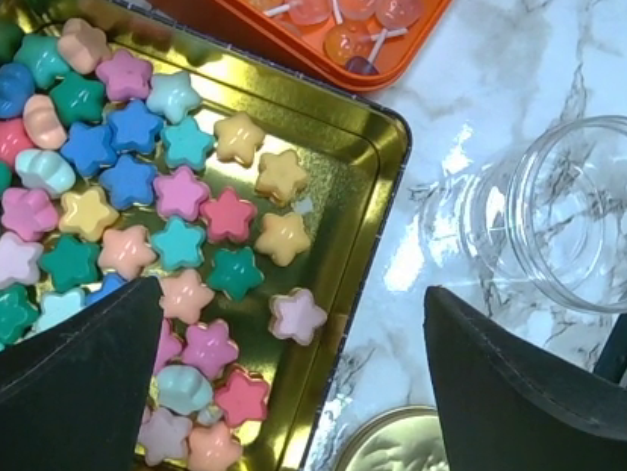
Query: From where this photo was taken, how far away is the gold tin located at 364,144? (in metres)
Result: Around 0.280 metres.
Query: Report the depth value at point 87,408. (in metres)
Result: Around 0.108 metres.
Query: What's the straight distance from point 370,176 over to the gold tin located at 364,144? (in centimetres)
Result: Around 1.5 centimetres.
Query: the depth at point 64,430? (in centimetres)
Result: Around 9.7 centimetres.
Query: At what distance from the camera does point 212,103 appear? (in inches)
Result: Around 10.6 inches.
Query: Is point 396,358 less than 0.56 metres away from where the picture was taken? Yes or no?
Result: Yes.
